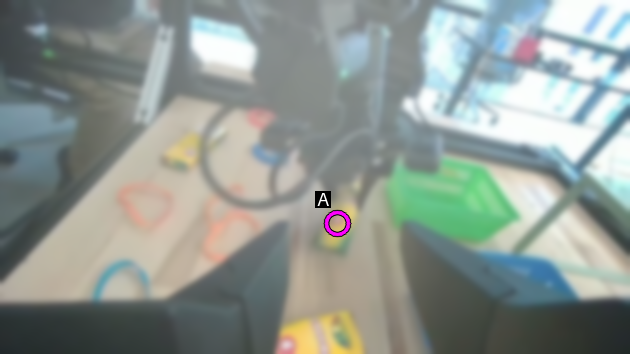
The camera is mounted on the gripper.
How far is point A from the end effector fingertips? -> Approximately 233 millimetres
